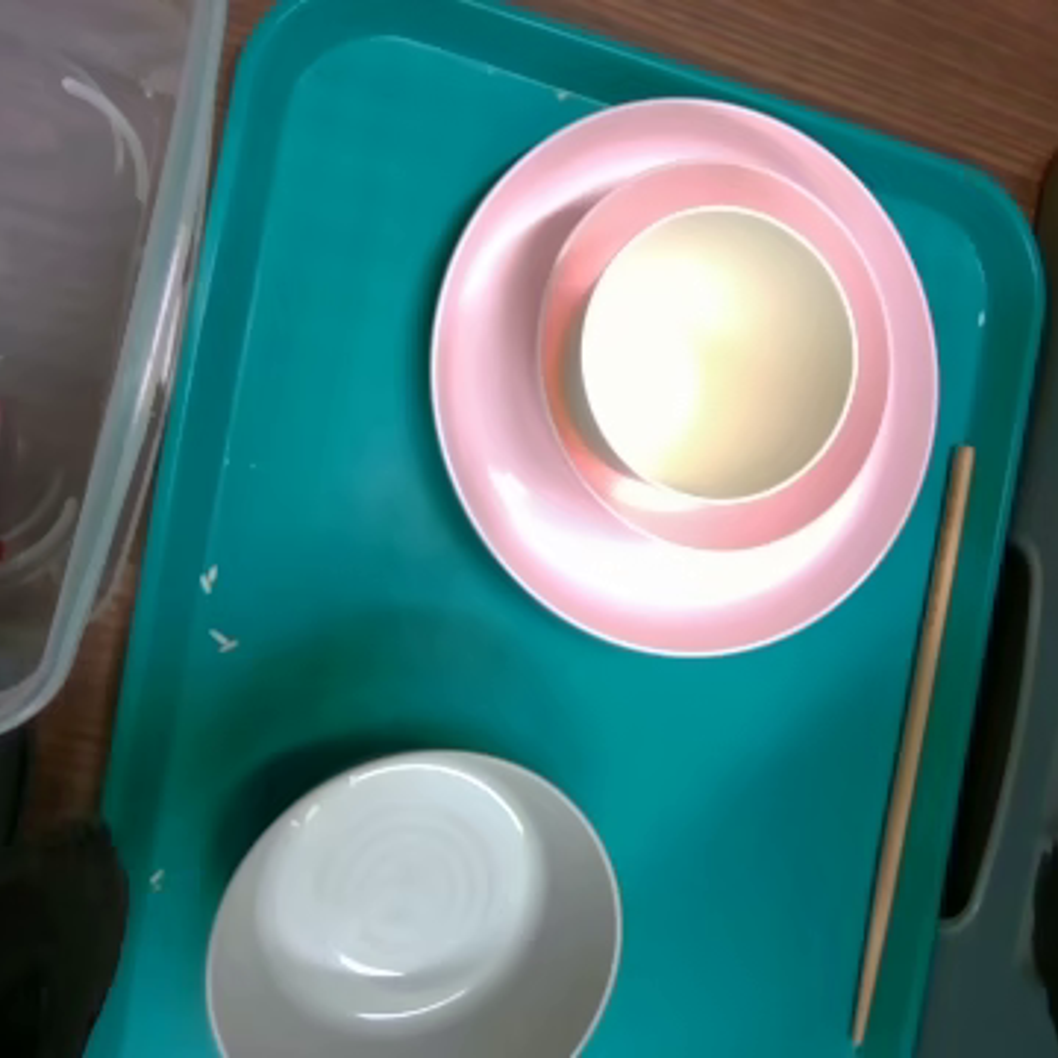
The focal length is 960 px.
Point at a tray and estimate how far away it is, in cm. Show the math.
Pixel: (721, 759)
Edge pixels: (153, 505), (979, 649)
Size in pixels = √((979 - 153)² + (649 - 505)²) = 838 px
True size ≈ 30.4 cm
Distance = focal length · true size / size in pixels = 960 · 30.4 / 838 = 34.8 cm
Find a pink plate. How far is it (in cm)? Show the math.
Pixel: (662, 598)
Edge pixels: (684, 101), (684, 653)
Size in pixels = 653 - 101 = 552 px
True size ≈ 18.7 cm
Distance = focal length · true size / size in pixels = 960 · 18.7 / 552 = 32.5 cm
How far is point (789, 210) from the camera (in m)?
0.31
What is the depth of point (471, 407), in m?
0.31
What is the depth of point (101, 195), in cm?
27.9
